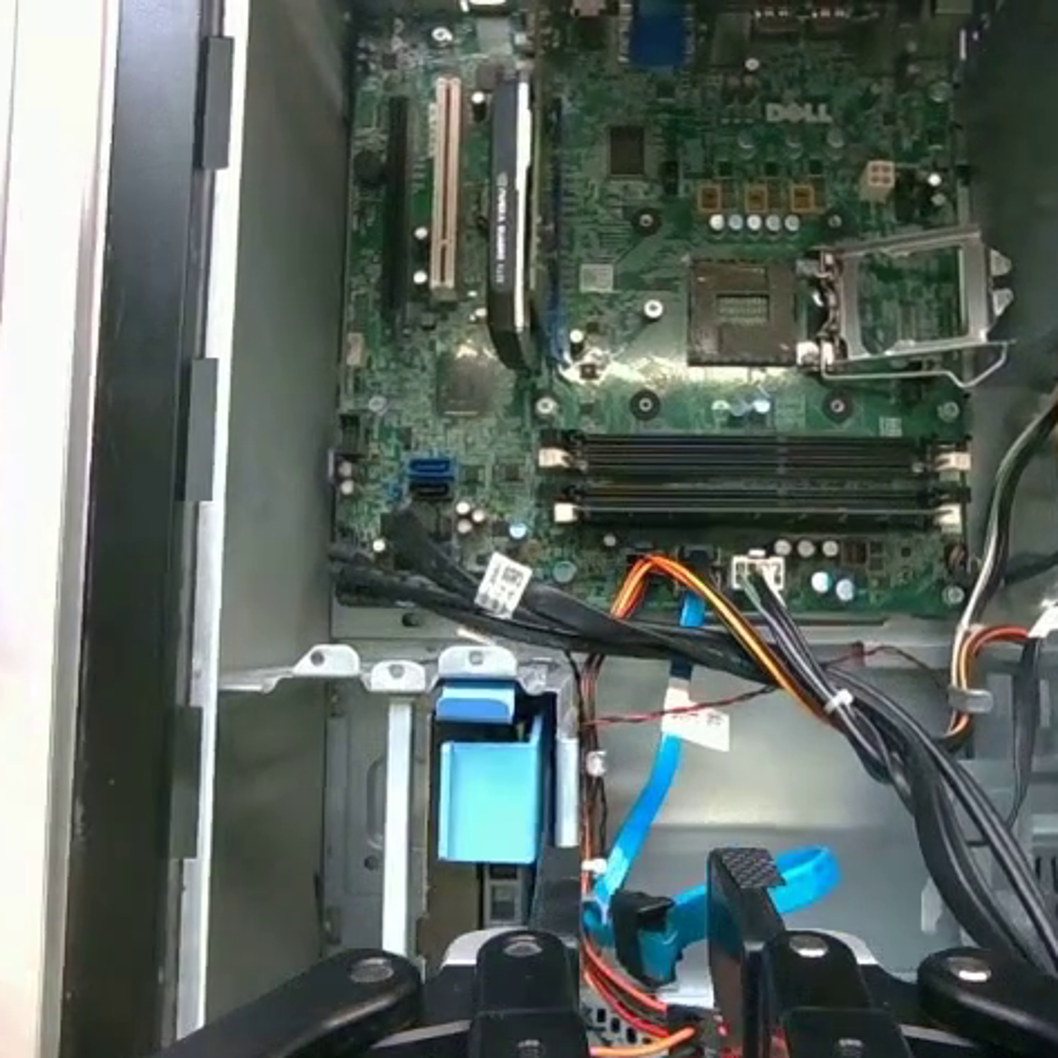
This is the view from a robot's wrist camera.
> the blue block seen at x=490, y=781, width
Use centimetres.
2.3 centimetres
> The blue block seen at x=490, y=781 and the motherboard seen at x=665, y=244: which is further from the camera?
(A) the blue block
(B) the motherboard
B
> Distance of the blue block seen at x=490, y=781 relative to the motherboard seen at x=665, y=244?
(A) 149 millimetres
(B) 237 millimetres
B
